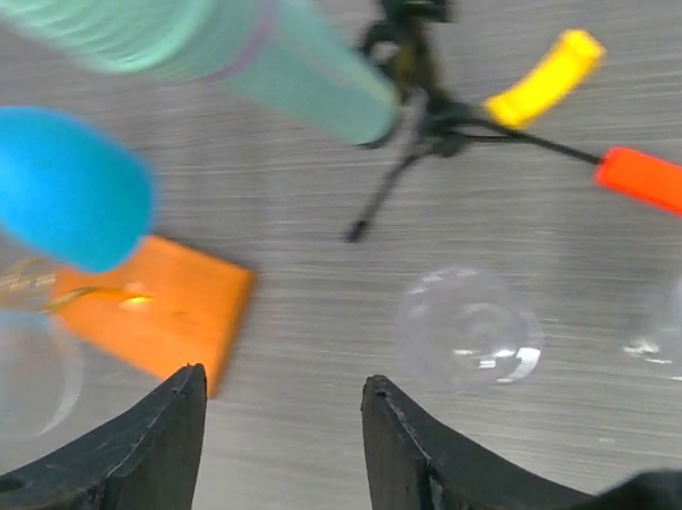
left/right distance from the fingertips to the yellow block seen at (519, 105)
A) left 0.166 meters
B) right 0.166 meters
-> B
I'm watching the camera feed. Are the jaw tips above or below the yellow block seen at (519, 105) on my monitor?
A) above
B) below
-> B
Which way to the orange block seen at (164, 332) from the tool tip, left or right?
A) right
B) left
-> B
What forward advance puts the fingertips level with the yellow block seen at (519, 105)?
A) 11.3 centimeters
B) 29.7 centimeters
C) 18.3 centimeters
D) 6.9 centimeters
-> B
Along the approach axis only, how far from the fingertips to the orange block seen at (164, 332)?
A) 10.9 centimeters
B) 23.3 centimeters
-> B
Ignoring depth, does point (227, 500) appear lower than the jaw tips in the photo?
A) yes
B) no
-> A
